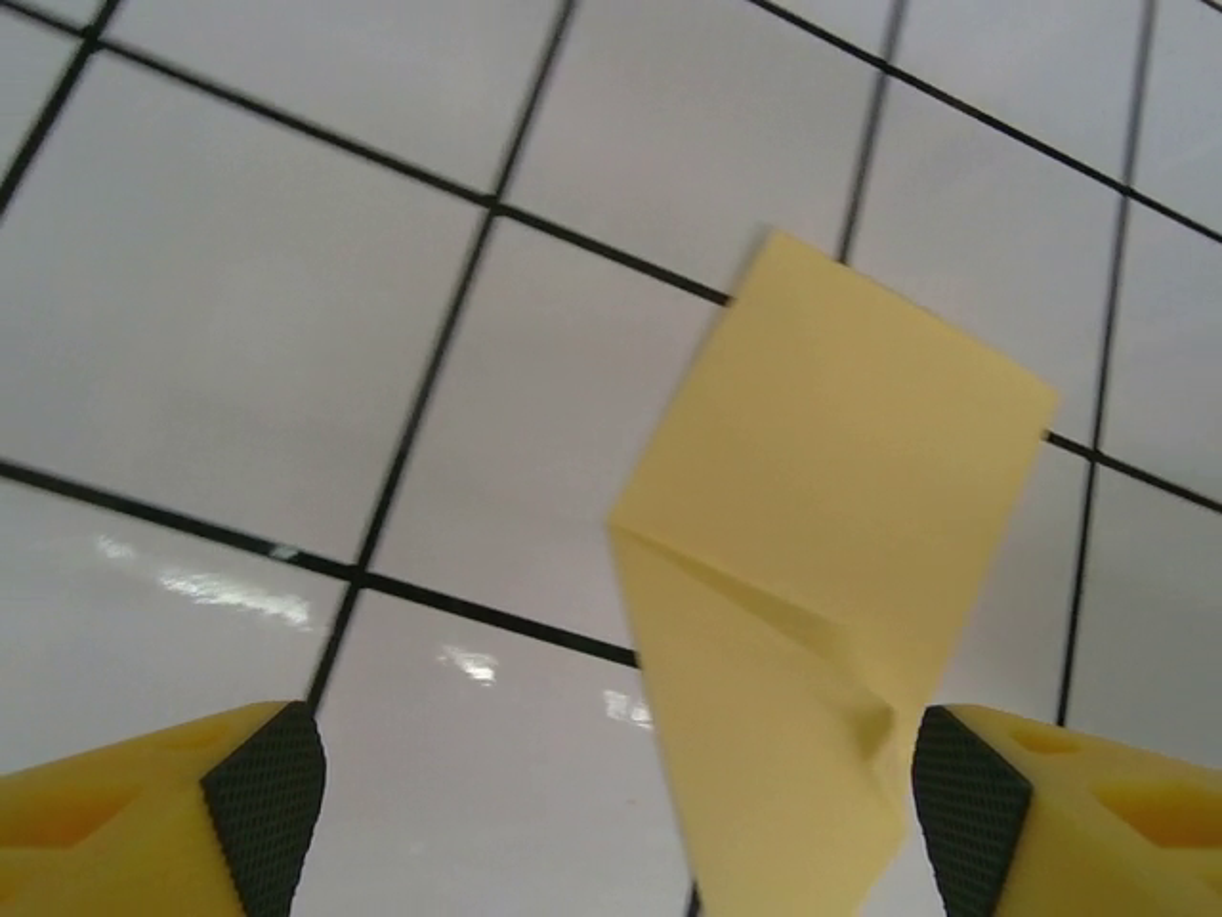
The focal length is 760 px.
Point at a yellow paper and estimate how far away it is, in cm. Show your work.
Location: (808, 520)
Opposite edges: (691, 860), (892, 293)
Size in pixels = √((892 − 691)² + (860 − 293)²) = 602 px
Actual size ≈ 16.7 cm
Depth = focal length × actual size ÷ size in pixels = 760 × 16.7 ÷ 602 = 21.1 cm
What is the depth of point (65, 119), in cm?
17.1
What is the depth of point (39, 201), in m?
0.167
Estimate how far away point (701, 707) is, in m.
0.189
